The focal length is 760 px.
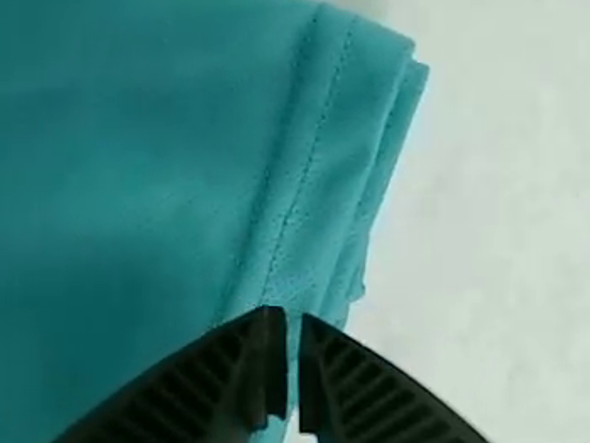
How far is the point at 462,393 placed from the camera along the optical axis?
0.187 metres

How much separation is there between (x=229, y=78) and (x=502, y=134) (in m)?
0.062

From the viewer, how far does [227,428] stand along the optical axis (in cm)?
10.7

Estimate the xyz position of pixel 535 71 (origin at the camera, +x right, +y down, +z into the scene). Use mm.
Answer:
(53, -33, 166)

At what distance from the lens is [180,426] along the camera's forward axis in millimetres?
102

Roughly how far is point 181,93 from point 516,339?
0.097 meters

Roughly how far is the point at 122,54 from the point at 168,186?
28 mm

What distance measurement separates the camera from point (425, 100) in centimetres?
16.9

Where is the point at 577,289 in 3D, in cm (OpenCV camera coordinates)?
(6.7, 1.6, 17.8)

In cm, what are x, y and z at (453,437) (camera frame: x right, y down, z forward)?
(2.1, 2.8, 9.8)

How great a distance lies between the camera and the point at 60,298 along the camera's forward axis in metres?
0.166

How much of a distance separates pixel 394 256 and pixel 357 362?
64 mm

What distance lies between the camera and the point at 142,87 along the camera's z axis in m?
0.158

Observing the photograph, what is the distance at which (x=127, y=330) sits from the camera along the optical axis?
0.166 metres

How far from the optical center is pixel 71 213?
0.161 metres

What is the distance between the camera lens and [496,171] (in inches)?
6.77

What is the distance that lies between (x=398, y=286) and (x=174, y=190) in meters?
0.058
